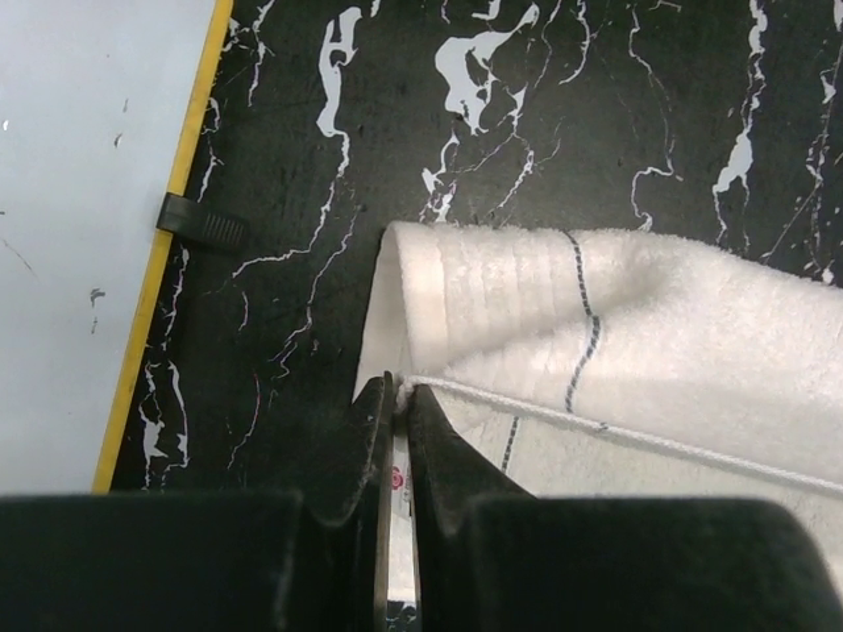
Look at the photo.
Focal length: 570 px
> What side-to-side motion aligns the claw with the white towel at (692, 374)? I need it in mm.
122 millimeters right.
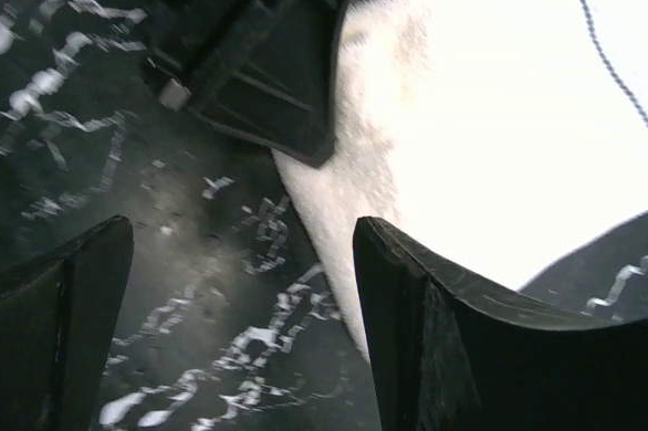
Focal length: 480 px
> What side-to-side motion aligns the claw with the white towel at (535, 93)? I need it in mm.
139 millimeters right.
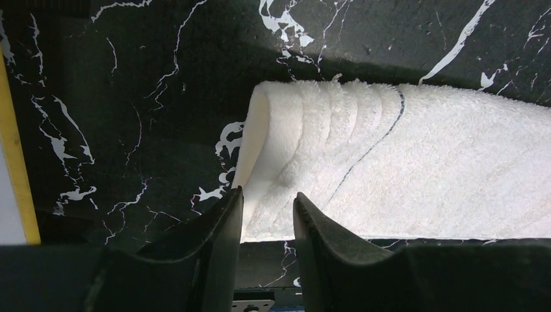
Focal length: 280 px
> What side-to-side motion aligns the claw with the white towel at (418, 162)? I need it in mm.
101 millimeters right.
